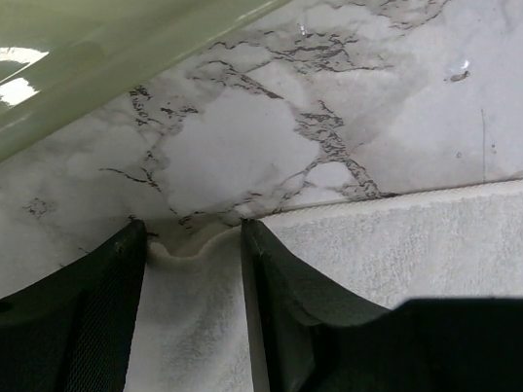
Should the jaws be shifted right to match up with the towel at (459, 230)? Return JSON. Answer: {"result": true}
